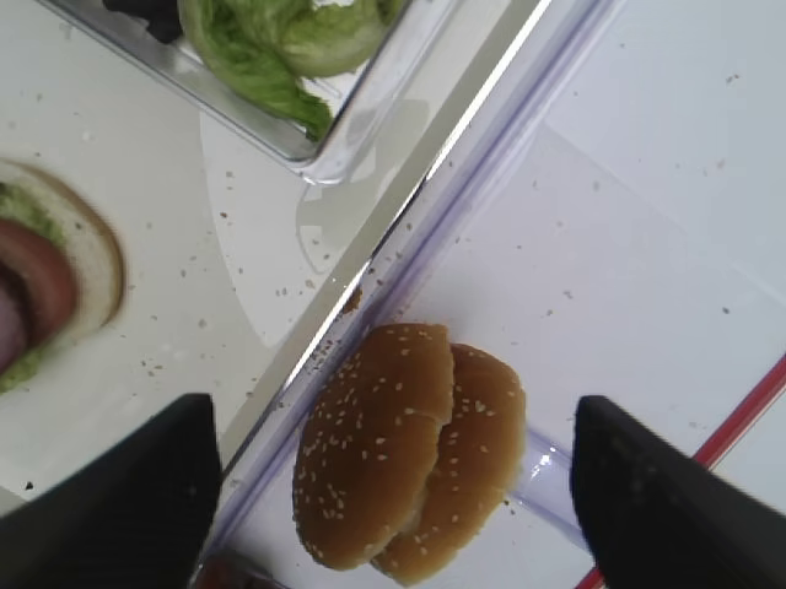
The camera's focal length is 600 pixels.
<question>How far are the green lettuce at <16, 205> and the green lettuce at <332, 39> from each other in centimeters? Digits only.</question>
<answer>14.3</answer>
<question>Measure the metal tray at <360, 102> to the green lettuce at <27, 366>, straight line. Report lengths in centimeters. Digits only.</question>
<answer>18.0</answer>
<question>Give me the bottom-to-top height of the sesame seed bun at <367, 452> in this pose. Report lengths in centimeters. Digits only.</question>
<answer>9.6</answer>
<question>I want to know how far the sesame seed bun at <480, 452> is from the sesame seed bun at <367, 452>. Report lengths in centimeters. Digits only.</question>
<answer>3.9</answer>
